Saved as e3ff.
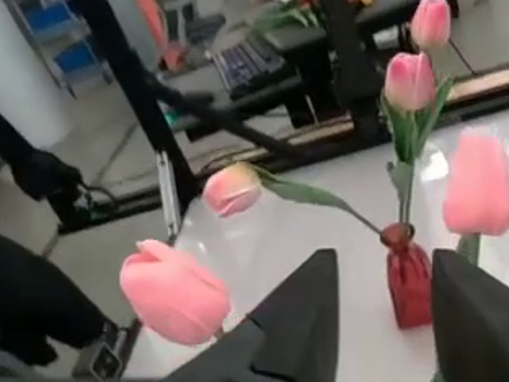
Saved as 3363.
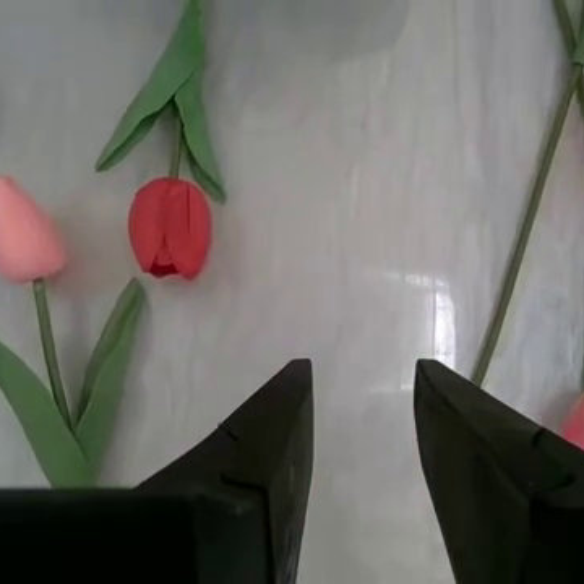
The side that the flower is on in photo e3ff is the right.
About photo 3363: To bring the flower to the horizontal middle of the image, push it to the right.
